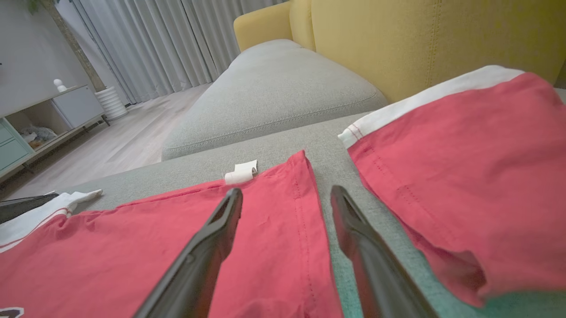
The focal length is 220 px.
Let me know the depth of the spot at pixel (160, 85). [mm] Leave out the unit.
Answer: 3278
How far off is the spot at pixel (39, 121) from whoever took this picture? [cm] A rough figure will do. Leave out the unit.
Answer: 197
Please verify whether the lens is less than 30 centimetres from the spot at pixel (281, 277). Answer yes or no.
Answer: Yes.
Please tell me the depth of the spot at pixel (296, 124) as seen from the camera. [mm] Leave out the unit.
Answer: 468
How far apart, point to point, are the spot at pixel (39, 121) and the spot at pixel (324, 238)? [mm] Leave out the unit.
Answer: 3052
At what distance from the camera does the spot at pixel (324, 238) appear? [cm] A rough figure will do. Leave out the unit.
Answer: 13
